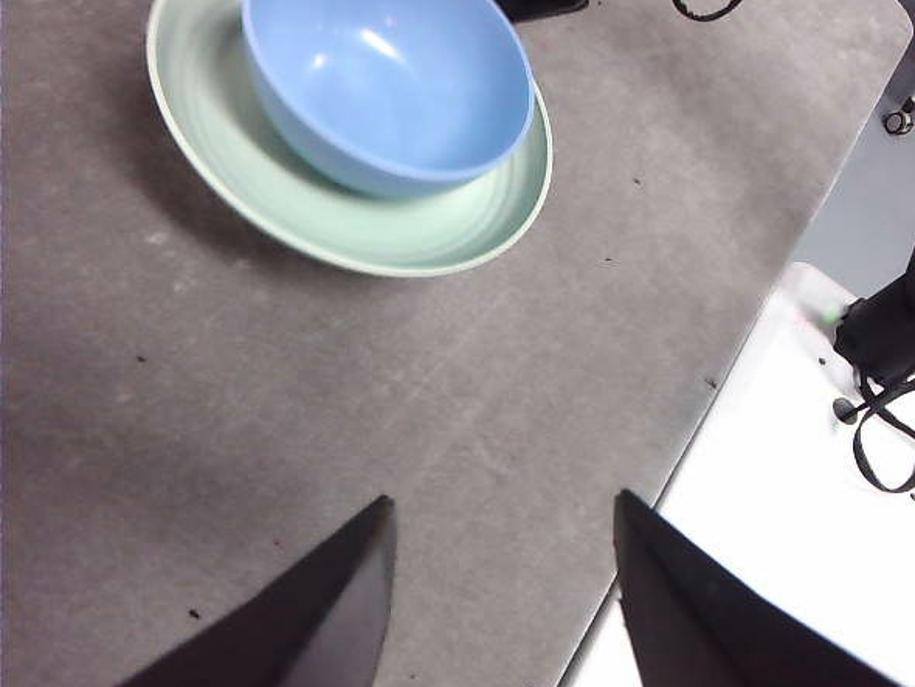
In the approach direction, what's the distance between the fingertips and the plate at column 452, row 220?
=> 319 mm
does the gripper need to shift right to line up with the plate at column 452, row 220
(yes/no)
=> no
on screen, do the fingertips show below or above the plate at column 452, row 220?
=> below
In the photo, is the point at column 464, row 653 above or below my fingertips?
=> below
